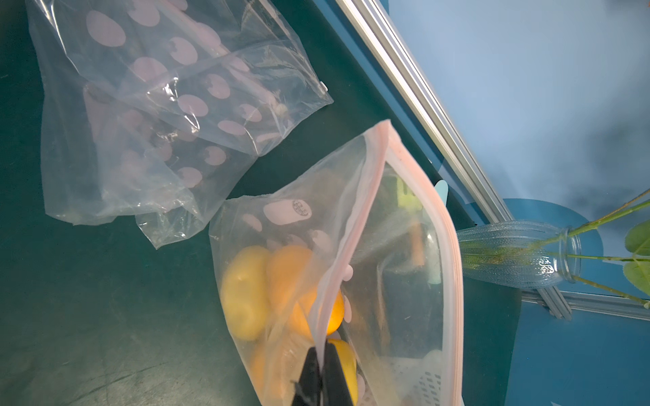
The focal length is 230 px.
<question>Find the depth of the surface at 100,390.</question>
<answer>~199 millimetres</answer>
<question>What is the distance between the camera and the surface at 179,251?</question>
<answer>~235 millimetres</answer>
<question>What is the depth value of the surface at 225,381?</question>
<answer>~251 millimetres</answer>
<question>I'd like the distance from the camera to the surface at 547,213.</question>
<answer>~460 millimetres</answer>
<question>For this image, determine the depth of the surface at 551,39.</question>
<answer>~270 millimetres</answer>
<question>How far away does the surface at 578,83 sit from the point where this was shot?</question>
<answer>~290 millimetres</answer>
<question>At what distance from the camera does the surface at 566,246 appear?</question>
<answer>~303 millimetres</answer>
